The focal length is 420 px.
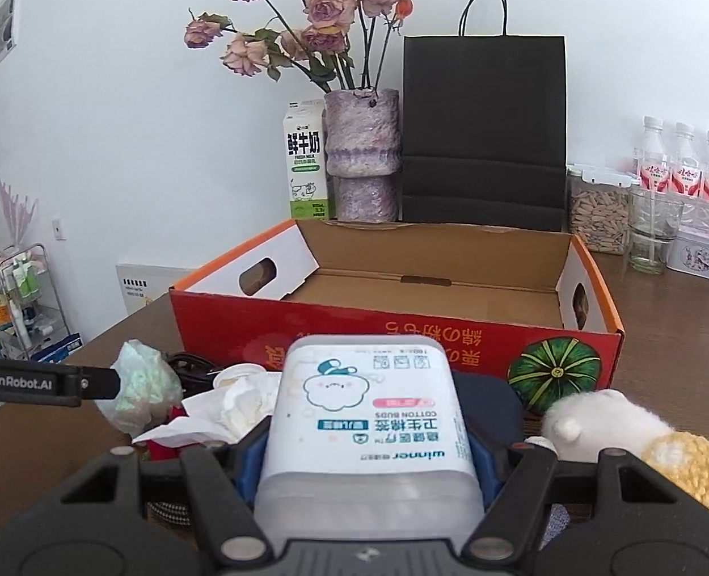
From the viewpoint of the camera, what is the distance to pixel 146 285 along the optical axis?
119.8 cm

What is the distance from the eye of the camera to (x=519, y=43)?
1.676 feet

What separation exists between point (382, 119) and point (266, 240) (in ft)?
1.071

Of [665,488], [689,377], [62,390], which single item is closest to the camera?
[665,488]

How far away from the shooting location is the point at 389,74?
2.259 ft

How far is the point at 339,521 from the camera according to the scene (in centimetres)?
8.2

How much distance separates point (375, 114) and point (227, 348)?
18.73 inches

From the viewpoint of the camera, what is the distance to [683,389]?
0.256 metres

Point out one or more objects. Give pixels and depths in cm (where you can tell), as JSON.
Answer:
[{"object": "fluffy white-and-yellow toy", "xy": [641, 449]}, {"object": "frosted plastic cotton-bud box", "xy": [369, 426], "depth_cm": 10.2}]

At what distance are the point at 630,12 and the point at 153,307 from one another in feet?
2.818

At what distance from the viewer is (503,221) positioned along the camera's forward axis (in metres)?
0.612

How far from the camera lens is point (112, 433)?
0.263 meters

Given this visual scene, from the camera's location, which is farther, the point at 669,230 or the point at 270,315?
the point at 669,230

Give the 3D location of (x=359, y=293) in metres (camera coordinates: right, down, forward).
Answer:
(0.006, 0.006, 0.464)

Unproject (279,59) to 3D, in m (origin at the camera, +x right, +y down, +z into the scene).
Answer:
(-0.124, -0.376, 0.611)

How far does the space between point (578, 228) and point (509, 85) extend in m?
0.238

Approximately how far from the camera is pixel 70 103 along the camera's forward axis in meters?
1.076

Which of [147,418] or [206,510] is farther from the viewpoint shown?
[147,418]
